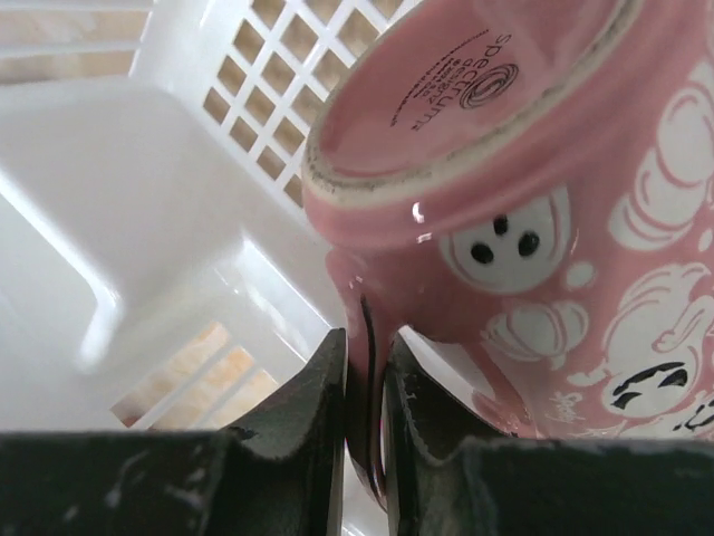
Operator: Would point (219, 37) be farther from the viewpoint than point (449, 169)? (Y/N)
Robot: Y
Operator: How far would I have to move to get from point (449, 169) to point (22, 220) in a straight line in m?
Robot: About 0.184 m
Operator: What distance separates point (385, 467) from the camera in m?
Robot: About 0.117 m
